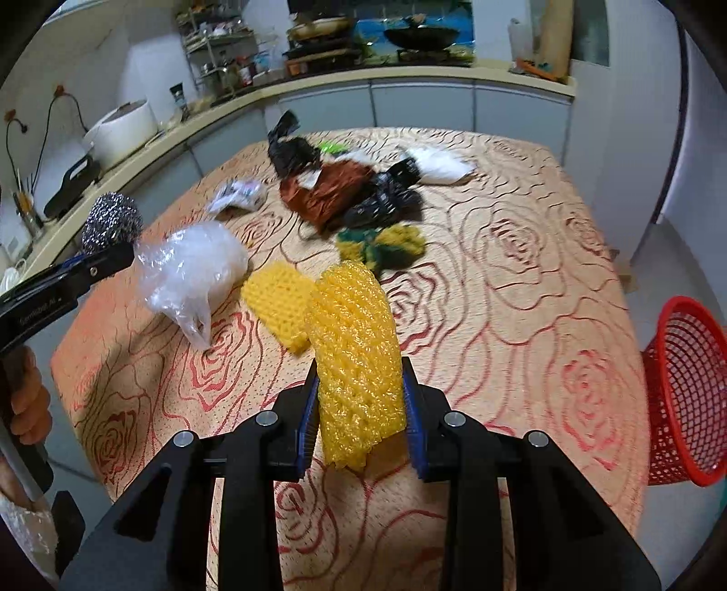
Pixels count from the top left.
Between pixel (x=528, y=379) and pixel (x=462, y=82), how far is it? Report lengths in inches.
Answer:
They're about 39 in apart.
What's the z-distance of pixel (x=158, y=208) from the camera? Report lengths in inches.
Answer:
Roughly 21 in from the viewpoint.
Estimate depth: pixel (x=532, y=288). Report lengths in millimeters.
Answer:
Maybe 184 mm.
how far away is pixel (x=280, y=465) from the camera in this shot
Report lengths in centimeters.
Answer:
I'd say 6 cm.
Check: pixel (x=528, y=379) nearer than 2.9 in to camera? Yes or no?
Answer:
no
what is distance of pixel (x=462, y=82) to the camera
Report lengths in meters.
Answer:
I'd say 0.69 m.
